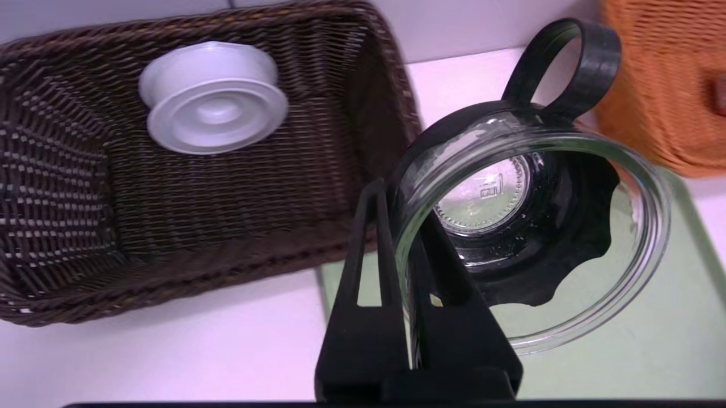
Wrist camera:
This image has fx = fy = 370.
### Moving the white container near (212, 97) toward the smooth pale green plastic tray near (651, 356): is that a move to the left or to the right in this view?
Right

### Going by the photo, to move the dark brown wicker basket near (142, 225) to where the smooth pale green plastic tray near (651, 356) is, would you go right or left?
Right

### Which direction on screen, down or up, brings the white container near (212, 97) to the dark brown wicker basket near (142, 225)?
Down

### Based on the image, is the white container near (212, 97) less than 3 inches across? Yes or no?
No

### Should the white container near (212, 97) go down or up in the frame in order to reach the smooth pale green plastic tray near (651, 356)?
Down

